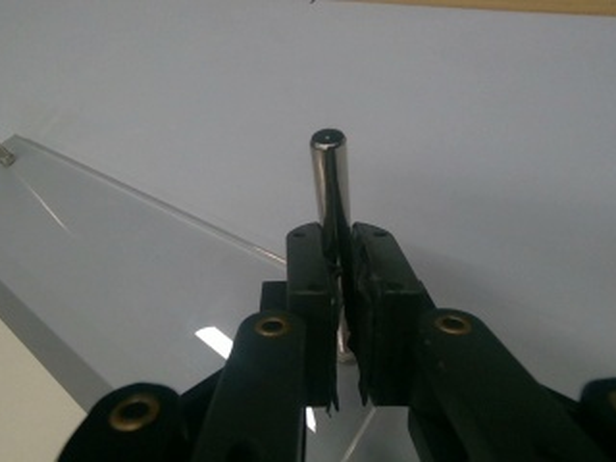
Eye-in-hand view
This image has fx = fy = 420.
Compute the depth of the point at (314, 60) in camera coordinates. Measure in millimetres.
Approx. 196 millimeters.

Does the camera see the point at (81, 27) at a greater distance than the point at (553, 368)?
Yes.

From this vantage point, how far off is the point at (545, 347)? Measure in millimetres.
Approx. 105 millimeters.

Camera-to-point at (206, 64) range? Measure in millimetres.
Approx. 222 millimeters.

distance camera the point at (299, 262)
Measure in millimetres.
Approx. 84 millimeters.

